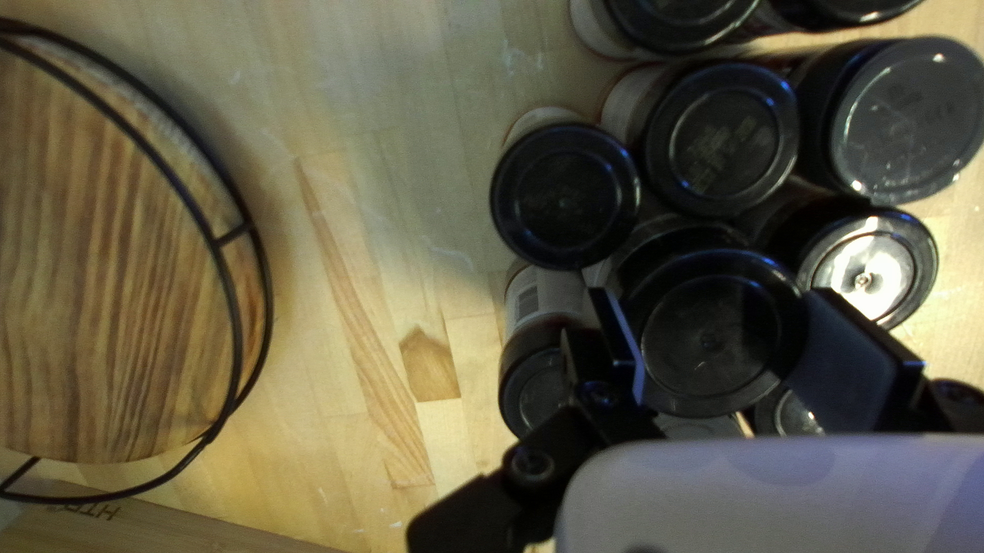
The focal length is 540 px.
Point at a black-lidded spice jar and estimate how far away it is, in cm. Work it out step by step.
Pixel: (889, 92)
Opposite edges: (865, 40), (891, 205)
Apparent size = sqrt((891 - 865)**2 + (205 - 40)**2) = 167 px
Actual size ~ 4.5 cm
Depth = focal length * actual size / apparent size = 540 * 4.5 / 167 = 14.6 cm
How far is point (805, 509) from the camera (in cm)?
7.1
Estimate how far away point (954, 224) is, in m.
0.262
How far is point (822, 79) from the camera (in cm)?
14.8
